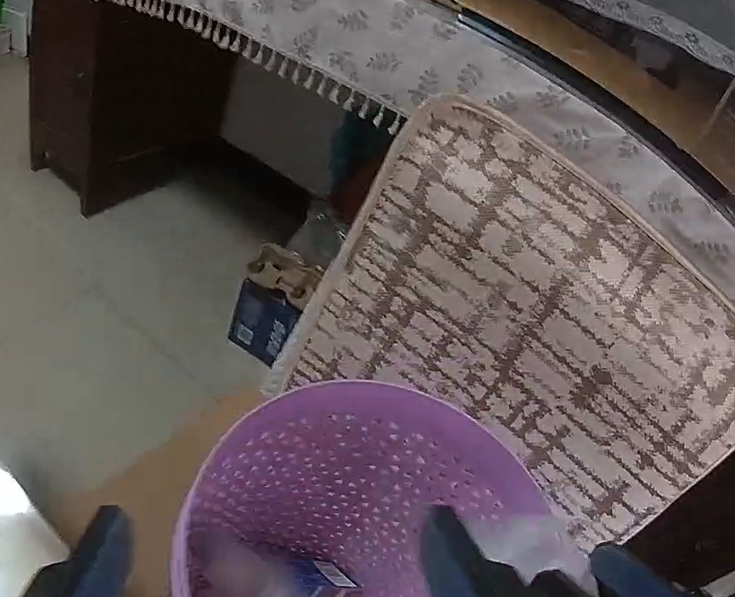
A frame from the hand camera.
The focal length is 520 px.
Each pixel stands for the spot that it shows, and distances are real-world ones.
the spot at pixel (x=392, y=163) to the spot at pixel (x=628, y=499) dist	37.7 centimetres.
the spot at pixel (x=401, y=444) or the spot at pixel (x=392, y=163) farther away	The spot at pixel (x=392, y=163).
farther from camera (the spot at pixel (x=574, y=465) vs the spot at pixel (x=218, y=506))	The spot at pixel (x=574, y=465).
the spot at pixel (x=628, y=499) camera distance	42.7 centimetres.
3D dist the spot at pixel (x=218, y=506) to the spot at pixel (x=574, y=465)	33.5 centimetres.
viewer distance to the spot at pixel (x=355, y=64)	76.1 centimetres.
Euclidean distance the spot at pixel (x=355, y=64) to the spot at pixel (x=401, y=444)	63.8 centimetres.
the spot at pixel (x=118, y=74) z distance from camera	116.1 centimetres.
